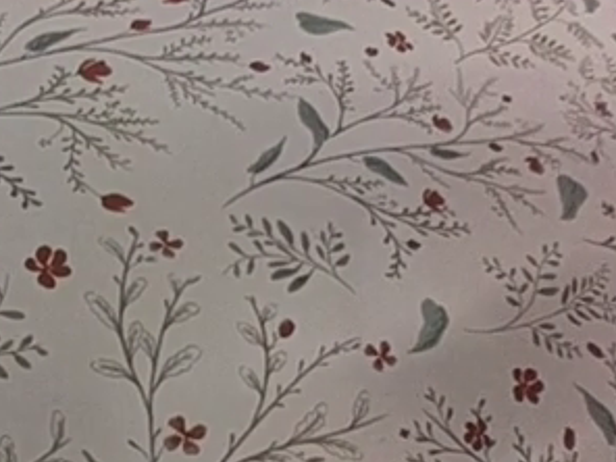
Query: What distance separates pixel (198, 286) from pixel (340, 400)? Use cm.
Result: 6.7
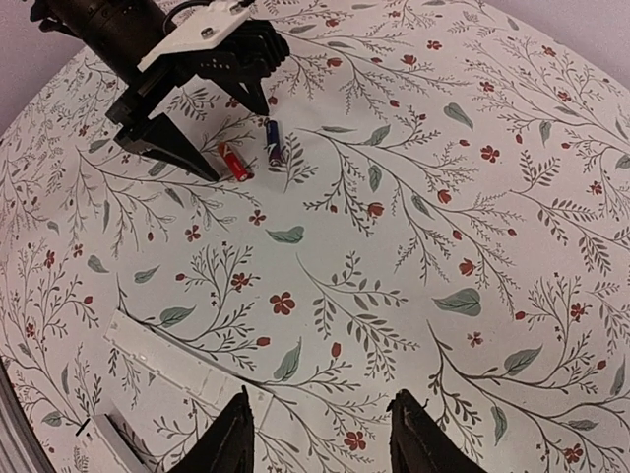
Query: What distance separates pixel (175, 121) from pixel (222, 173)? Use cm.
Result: 9.5
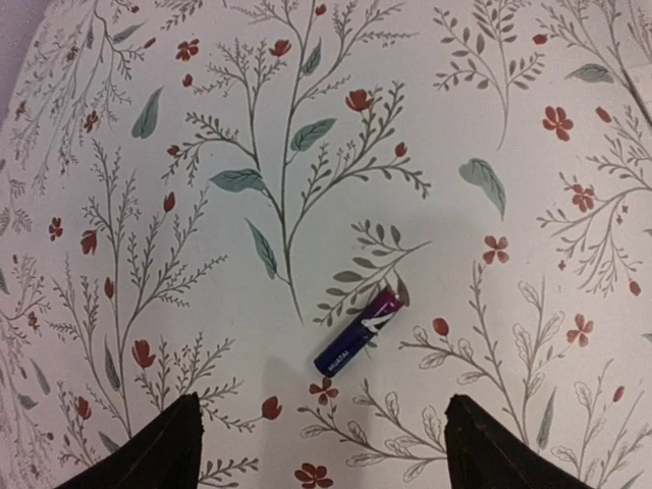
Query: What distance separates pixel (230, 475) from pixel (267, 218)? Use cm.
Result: 13.0
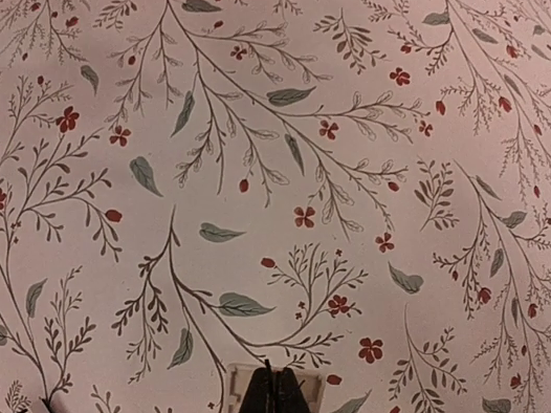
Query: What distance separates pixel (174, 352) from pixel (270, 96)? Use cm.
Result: 17.6
